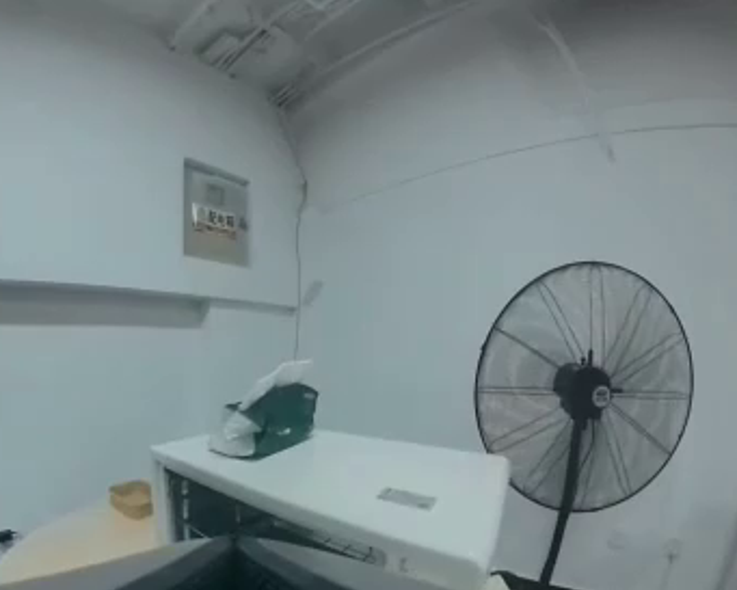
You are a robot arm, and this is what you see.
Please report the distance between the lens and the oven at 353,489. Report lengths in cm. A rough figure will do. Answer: 28cm
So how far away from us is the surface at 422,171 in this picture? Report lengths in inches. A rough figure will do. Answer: 76in
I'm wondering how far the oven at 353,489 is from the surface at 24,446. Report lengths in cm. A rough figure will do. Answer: 143cm
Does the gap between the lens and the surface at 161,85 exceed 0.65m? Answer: yes
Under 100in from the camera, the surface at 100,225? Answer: yes
